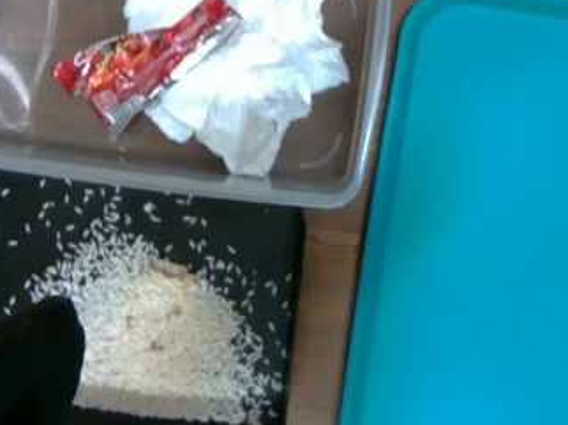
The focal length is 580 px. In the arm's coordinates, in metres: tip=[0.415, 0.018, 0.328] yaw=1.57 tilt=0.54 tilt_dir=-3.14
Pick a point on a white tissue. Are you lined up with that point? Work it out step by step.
White tissue: at (240, 97)
Spot straight below the gripper: (357, 209)
Error right in the picture ≈ -0.084 m
Error up in the picture ≈ 0.081 m
Picture right, in the arm's axes = (cos(yaw), sin(yaw)) = (cos(1.57), sin(1.57)) = (0.001, 1.000)
Picture up, in the arm's axes = (-sin(yaw), cos(yaw)) = (-1.000, 0.001)
Move = error right × picture right + error up × picture up = -0.084 × (0.001, 1.000) + 0.081 × (-1.000, 0.001) = (-0.081, -0.084) m
Target = tip + move = (0.415, 0.018) + (-0.081, -0.084) = (0.334, -0.066) m
Distance to move = √((-0.081)² + (-0.084)²) = 0.117 m
Lined up (within 0.02 m)? 0.117 ≥ 0.02, so no
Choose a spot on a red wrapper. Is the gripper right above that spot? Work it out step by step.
Red wrapper: at (119, 71)
Spot straight below the gripper: (357, 209)
Error right in the picture ≈ -0.171 m
Error up in the picture ≈ 0.099 m
Picture right, in the arm's axes = (cos(yaw), sin(yaw)) = (cos(1.57), sin(1.57)) = (0.001, 1.000)
Picture up, in the arm's axes = (-sin(yaw), cos(yaw)) = (-1.000, 0.001)
Move = error right × picture right + error up × picture up = -0.171 × (0.001, 1.000) + 0.099 × (-1.000, 0.001) = (-0.099, -0.171) m
Target = tip + move = (0.415, 0.018) + (-0.099, -0.171) = (0.316, -0.153) m
Distance to move = √((-0.099)² + (-0.171)²) = 0.198 m
Lined up (within 0.02 m)? 0.198 ≥ 0.02, so no
